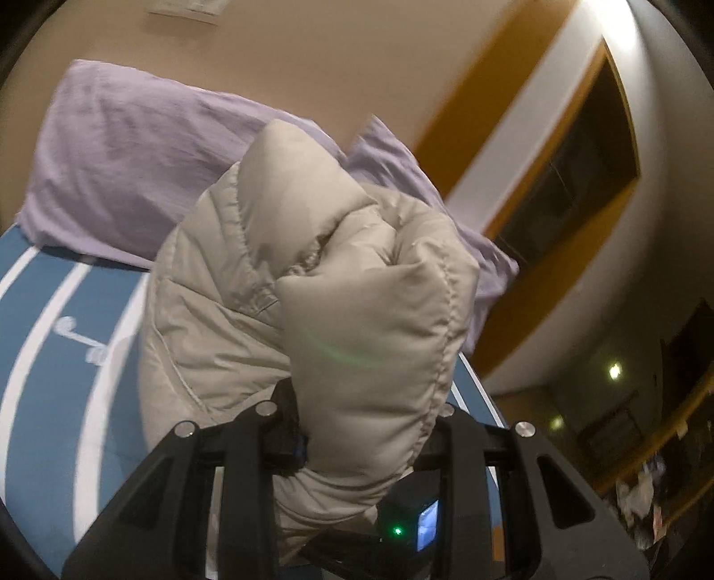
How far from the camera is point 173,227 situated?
0.35 metres

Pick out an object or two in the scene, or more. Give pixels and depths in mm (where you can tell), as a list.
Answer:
- beige puffer jacket (365, 312): 68 mm
- blue striped bed cover (40, 357)

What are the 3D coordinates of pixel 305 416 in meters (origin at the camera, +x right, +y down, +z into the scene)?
(-0.016, 0.039, 0.078)

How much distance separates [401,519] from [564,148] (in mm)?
1713

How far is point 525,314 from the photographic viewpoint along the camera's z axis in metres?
1.47

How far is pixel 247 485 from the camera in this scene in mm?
50

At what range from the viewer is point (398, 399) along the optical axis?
0.07 meters

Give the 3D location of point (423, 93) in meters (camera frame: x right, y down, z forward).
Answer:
(0.150, -0.438, 0.481)

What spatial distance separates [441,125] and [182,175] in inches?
21.74

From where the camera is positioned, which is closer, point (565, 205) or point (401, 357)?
point (401, 357)

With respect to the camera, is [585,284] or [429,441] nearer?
[429,441]

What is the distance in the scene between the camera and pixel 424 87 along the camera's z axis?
471 millimetres

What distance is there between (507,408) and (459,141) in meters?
2.33

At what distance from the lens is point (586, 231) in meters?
1.19

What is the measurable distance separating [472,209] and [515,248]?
2.943 ft

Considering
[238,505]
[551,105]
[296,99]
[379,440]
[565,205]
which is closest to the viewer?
[238,505]

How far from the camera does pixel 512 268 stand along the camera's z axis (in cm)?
77.4

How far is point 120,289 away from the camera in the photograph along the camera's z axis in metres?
0.29
